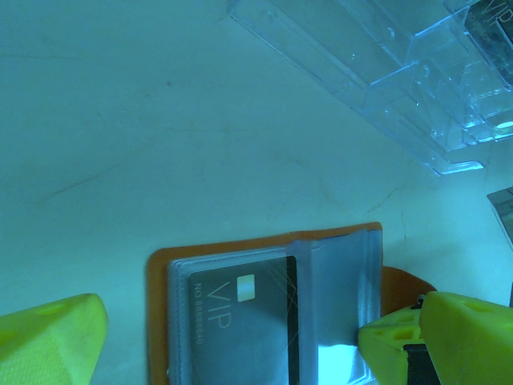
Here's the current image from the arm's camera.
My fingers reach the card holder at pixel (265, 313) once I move 2 millimeters to the right, 44 millimeters down and 40 millimeters forward.
